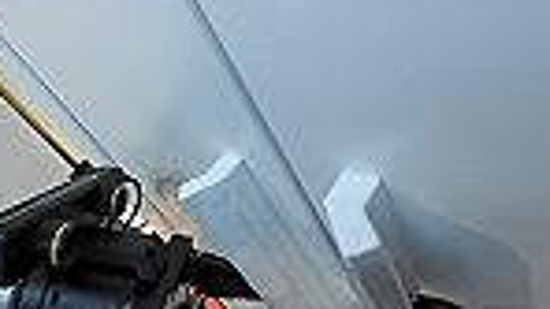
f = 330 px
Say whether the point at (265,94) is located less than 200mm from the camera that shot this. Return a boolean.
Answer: True
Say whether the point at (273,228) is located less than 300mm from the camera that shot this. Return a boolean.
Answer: True
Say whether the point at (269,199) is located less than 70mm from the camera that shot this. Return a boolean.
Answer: False
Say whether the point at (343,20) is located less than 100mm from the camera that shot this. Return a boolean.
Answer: True
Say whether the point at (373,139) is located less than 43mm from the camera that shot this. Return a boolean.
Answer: False
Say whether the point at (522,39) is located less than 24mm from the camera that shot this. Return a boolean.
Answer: False
